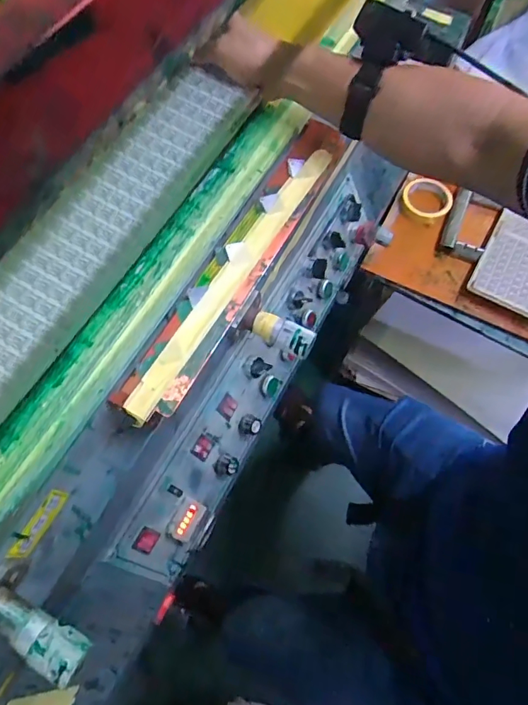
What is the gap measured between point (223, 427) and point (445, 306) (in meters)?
0.487

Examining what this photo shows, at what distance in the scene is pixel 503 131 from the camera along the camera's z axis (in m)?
0.394

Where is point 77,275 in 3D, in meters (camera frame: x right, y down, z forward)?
(-0.176, -0.072, 0.425)

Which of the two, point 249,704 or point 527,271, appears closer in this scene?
point 527,271

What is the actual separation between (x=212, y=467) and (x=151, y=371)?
211mm

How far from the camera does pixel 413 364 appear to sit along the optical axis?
1227 mm

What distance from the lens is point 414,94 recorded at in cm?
40.6

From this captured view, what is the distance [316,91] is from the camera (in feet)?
1.514

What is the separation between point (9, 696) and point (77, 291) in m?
0.376

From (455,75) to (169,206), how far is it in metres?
0.287

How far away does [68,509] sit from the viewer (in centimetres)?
42.0

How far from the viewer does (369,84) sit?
0.431 meters

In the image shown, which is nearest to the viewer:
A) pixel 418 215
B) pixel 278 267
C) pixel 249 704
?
pixel 278 267

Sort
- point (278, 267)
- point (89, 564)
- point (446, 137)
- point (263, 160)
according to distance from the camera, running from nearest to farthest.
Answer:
point (446, 137) < point (89, 564) < point (263, 160) < point (278, 267)

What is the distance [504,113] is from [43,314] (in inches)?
17.55

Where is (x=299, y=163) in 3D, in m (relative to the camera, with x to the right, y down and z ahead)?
(0.040, -0.210, 0.501)

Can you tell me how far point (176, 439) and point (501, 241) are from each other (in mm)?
689

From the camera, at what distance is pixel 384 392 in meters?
1.266

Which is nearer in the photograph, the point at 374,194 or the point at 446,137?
the point at 446,137

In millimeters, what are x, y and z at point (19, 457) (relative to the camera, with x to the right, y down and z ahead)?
(-200, 86, 369)

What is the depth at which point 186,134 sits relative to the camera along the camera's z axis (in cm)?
46.9

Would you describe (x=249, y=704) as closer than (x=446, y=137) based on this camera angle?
No

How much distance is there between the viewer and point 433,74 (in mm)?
403
